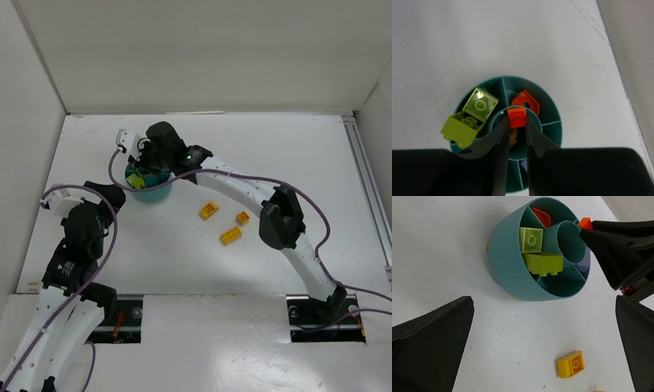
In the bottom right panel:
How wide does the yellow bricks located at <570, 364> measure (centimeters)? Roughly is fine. 4
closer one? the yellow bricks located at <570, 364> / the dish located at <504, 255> dish
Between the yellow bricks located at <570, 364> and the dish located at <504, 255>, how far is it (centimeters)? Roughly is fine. 24
